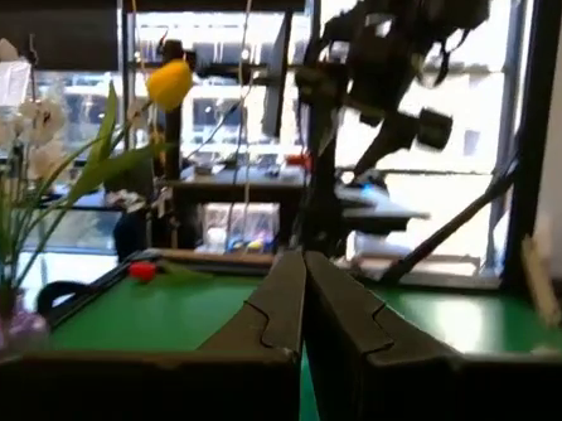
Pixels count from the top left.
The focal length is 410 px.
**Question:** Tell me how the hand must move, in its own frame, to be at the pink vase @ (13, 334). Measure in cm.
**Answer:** left 23.0, down 17.4 and forward 19.1

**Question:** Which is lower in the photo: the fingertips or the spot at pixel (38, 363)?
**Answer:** the spot at pixel (38, 363)

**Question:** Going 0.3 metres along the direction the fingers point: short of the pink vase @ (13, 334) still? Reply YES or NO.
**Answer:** NO

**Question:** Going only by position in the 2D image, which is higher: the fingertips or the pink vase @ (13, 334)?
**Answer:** the fingertips

